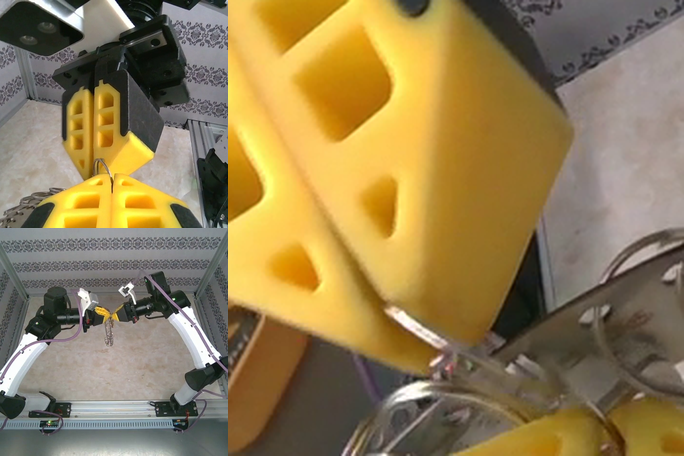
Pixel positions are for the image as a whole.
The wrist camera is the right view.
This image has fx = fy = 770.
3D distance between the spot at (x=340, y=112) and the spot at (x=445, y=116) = 15 millimeters
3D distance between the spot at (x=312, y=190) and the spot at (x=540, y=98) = 31 millimeters
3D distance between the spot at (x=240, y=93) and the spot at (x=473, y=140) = 28 millimeters
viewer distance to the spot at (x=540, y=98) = 100 millimeters
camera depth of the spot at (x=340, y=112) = 95 millimeters
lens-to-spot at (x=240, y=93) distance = 95 millimeters
